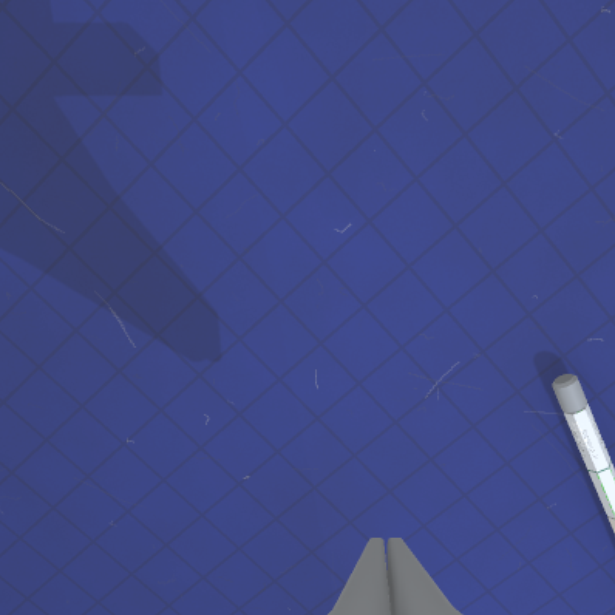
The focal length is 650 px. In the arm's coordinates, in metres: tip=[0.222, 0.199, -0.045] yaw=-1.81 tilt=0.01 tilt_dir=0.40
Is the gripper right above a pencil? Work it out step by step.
Pencil: pixel (612, 498)
Going straight down, the gripper lands at: (378, 478)
Gap right in the picture ~ 0.076 m
Gap up in the picture ~ -0.004 m
Picture right, in the arm's axes = (cos(yaw), sin(yaw)) = (cos(-1.81), sin(-1.81)) = (-0.237, -0.972)
Picture up, in the arm's axes = (-sin(yaw), cos(yaw)) = (0.972, -0.237)
Move = gap right * picture right + gap up * picture up = 0.076 * (-0.237, -0.972) + (-0.004) * (0.972, -0.237) = (-0.022, -0.073) m
Goal = tip + move = (0.222, 0.199) + (-0.022, -0.073) = (0.200, 0.126) m
Distance to move = sqrt((-0.022)**2 + (-0.073)**2) = 0.076 m
Lined up (within 0.02 m)? 0.076 >= 0.02, so no
